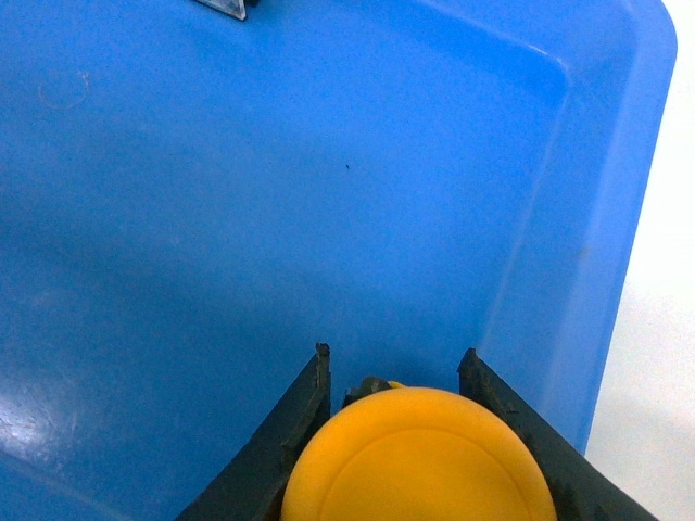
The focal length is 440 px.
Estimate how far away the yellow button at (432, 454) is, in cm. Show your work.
Real span ≈ 3.5 cm
Endpoints: (302, 454), (530, 454)
Span in pixels = 530 - 302 = 228 px
Distance = focal length · real span / span in pixels = 440 · 3.5 / 228 = 6.8 cm
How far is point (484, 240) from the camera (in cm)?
14.9
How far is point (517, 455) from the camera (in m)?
0.066
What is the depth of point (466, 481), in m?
0.064
